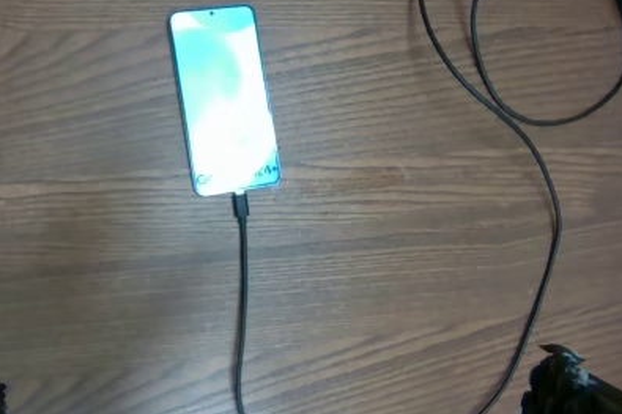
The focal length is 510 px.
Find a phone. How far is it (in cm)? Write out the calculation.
Position in the image: (213, 33)
Opposite edges: (210, 8), (239, 191)
Span in the image = sqrt((239 - 210)^2 + (191 - 8)^2) = 185 px
Physical span ≈ 15.9 cm
Depth = focal length * physical span / span in the image = 510 * 15.9 / 185 = 43.8 cm
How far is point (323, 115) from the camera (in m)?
0.46
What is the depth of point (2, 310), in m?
0.41
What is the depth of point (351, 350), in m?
0.47
